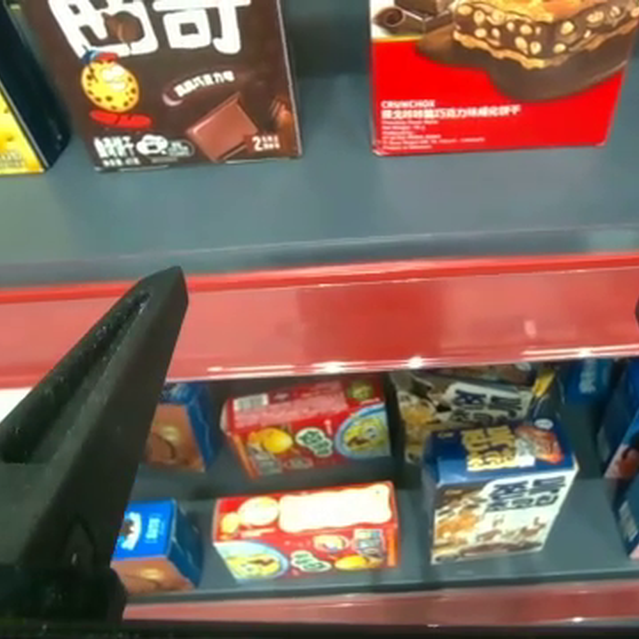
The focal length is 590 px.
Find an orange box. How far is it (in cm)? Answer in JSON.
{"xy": [300, 533], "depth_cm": 45.5}
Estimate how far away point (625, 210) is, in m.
0.223
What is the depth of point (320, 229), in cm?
22.4
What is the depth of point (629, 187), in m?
0.232
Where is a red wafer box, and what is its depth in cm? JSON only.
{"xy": [497, 70], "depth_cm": 22.1}
